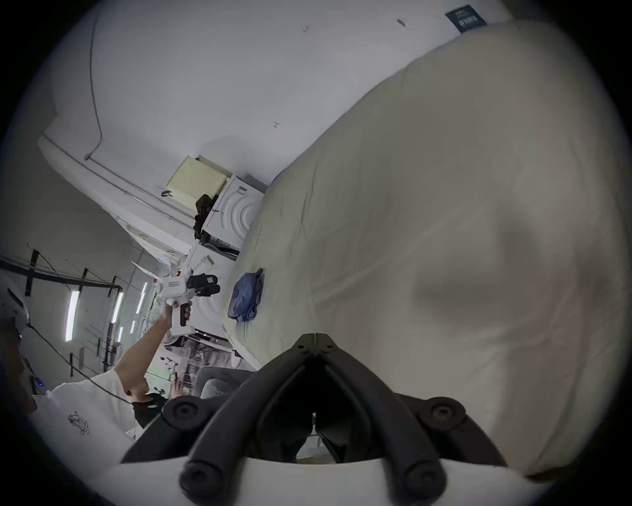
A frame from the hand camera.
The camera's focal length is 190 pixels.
Need the closer of the spot at pixel (x=357, y=288) and the spot at pixel (x=224, y=266) to the camera. Reply in plain English.

Between the spot at pixel (x=224, y=266) and the spot at pixel (x=357, y=288), the nearer to the camera turns out to be the spot at pixel (x=357, y=288).

depth from camera for the spot at pixel (x=213, y=154)
Report lengths in cm. Reply in plain English.

The spot at pixel (x=213, y=154) appears at a camera distance of 136.4 centimeters.

Okay, the spot at pixel (x=448, y=178) versus the spot at pixel (x=242, y=111): which one's closer to the camera? Reply in plain English.

In the comparison between the spot at pixel (x=448, y=178) and the spot at pixel (x=242, y=111), the closer to the camera is the spot at pixel (x=448, y=178).

Give the depth of the spot at pixel (x=283, y=138) relative to the camera. Report lengths in cm. Reply in plain English.

In this image, the depth of the spot at pixel (x=283, y=138) is roughly 112.3 centimeters.

Depth to the spot at pixel (x=213, y=145), please. Report lengths in cm. Reply in plain English.

From the lens, the spot at pixel (x=213, y=145) is about 126.4 centimeters away.

What's the spatial distance between the spot at pixel (x=213, y=145) and the spot at pixel (x=357, y=288) in cm? Reply in plain English.

The 3D distance between the spot at pixel (x=213, y=145) and the spot at pixel (x=357, y=288) comes to 167.6 centimeters.

